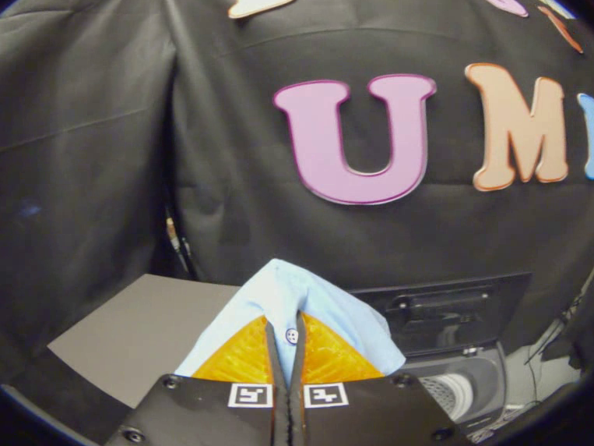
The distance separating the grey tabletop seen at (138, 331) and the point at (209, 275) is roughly 37.2 cm.
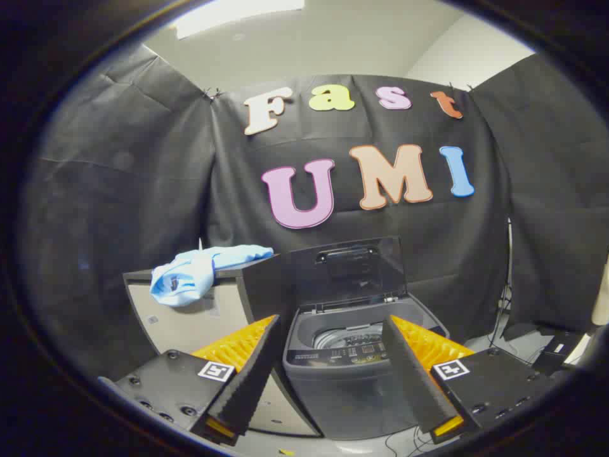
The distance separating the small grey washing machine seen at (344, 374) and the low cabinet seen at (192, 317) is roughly 32.1 cm.
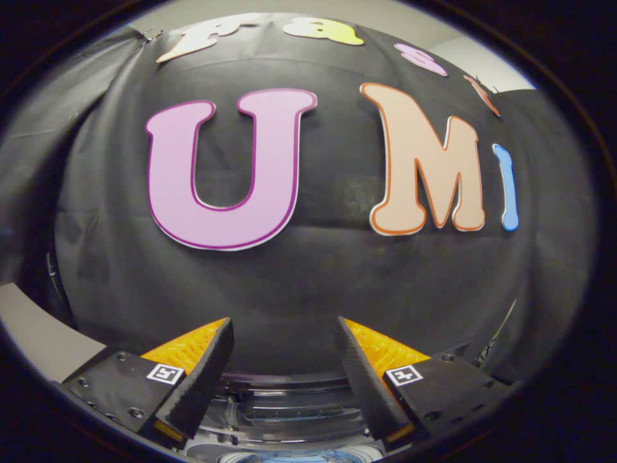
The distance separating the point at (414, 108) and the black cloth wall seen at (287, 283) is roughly 45.2 cm.
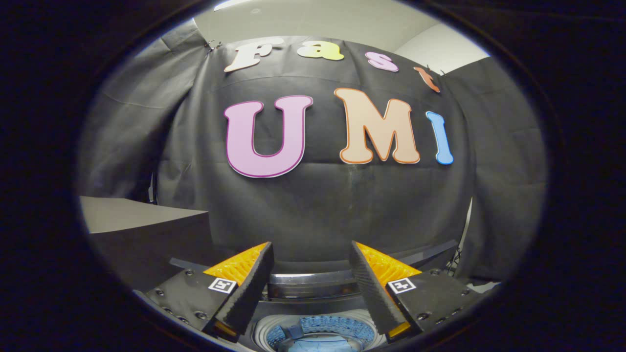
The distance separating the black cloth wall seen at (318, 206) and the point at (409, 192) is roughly 32.7 cm.
